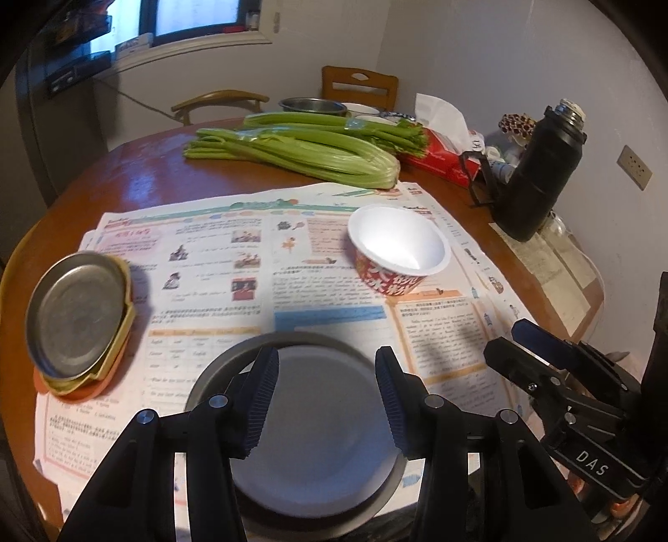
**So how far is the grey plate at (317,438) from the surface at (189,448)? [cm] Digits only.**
9.3

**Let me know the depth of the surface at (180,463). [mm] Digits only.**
137

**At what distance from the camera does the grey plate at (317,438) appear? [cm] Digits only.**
12.9

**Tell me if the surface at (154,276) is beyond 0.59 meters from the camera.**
No.

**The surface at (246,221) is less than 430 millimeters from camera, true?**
Yes.

